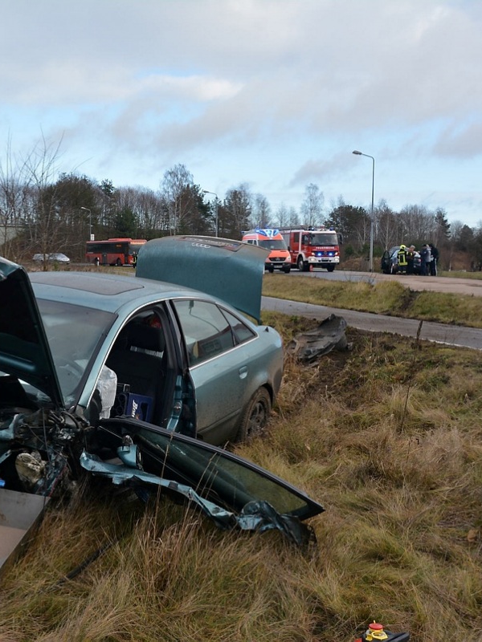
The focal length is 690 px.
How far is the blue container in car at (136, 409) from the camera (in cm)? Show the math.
Edge pixels: (125, 404), (152, 409)
True size ≈ 18.7 cm
Size in pixels = √((152 − 125)² + (409 − 404)²) = 27 px
Depth = focal length × true size ÷ size in pixels = 690 × 18.7 ÷ 27 = 477.9 cm
